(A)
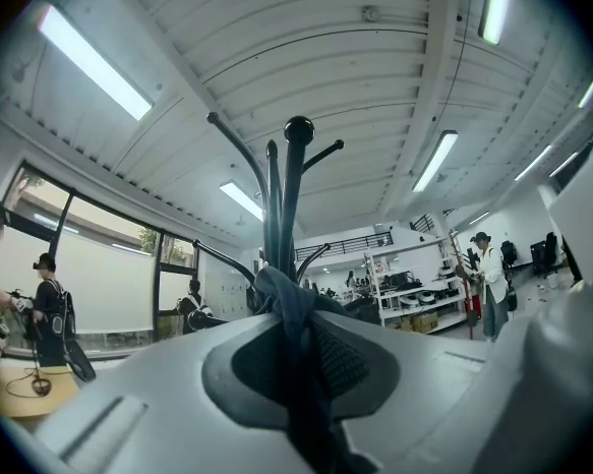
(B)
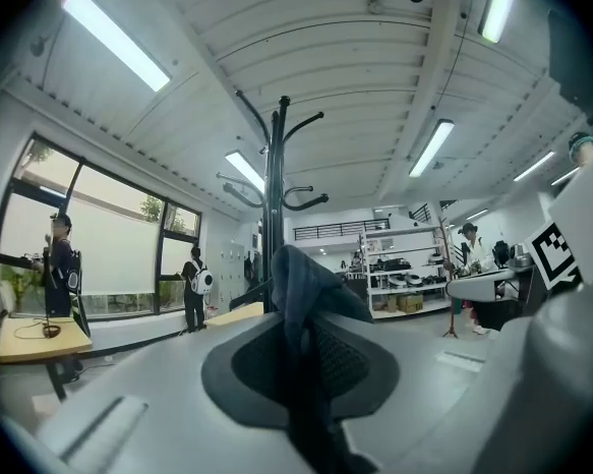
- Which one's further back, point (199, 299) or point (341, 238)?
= point (341, 238)
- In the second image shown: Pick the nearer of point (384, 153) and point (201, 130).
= point (201, 130)
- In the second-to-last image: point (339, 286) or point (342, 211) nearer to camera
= point (342, 211)
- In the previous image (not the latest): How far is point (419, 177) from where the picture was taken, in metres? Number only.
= 1.75
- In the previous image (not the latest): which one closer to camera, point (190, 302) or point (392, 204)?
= point (190, 302)
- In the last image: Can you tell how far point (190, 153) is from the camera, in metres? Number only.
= 1.91
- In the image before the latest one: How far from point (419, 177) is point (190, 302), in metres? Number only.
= 3.99
